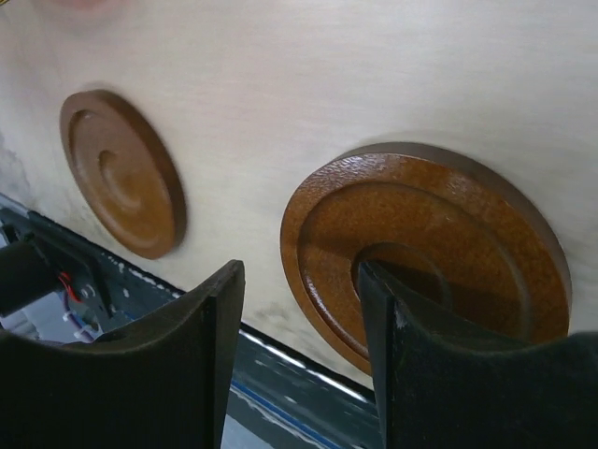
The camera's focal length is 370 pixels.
Q: Compute the depth of the point at (16, 84) in camera coordinates. Report lengths in mm.
A: Approx. 271 mm
Q: Tell me the distance between the point at (572, 257) and the point at (4, 230). Report lengths in mm.
A: Approx. 521 mm
Q: Which is the far one, the point at (572, 257) or the point at (4, 230)?
A: The point at (4, 230)
Q: distance camera the point at (176, 434)
Report lengths in mm.
A: Approx. 77 mm
